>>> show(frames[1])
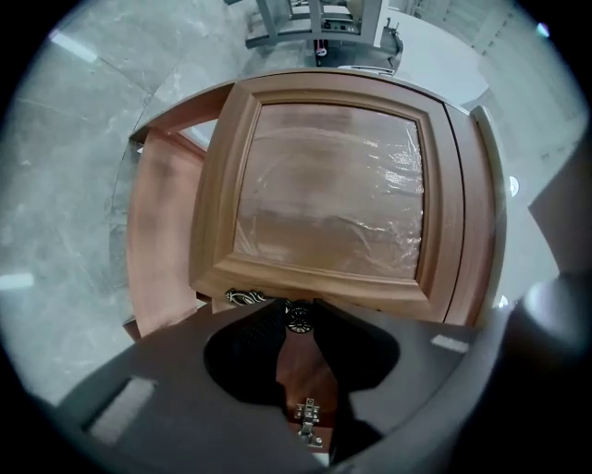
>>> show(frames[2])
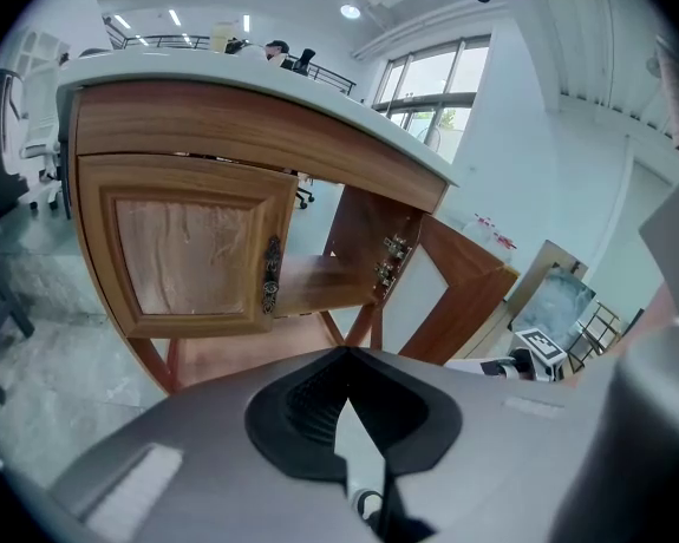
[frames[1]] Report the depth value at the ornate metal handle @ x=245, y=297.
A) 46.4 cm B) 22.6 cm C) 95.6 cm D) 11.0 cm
D
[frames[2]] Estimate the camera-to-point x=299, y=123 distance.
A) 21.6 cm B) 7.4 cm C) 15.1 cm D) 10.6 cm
C
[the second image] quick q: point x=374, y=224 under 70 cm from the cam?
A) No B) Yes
B
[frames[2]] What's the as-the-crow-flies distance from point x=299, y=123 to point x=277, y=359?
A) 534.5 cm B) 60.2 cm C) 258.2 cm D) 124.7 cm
B
